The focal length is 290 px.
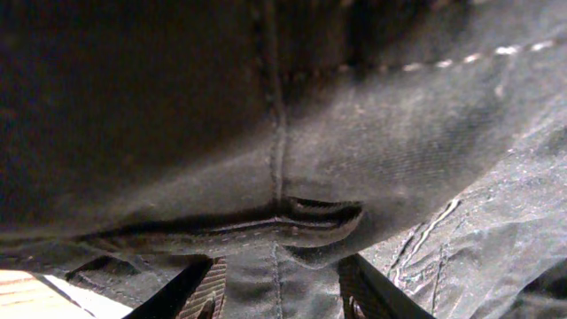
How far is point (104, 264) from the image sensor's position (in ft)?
0.276

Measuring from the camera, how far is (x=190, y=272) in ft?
0.238

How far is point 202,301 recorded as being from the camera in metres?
0.074

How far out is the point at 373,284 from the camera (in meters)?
0.068

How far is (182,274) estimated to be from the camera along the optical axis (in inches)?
2.80

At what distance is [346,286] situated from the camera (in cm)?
8.8

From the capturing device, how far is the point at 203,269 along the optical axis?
75 millimetres

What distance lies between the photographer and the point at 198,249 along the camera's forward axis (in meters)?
0.079

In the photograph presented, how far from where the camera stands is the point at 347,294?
87mm
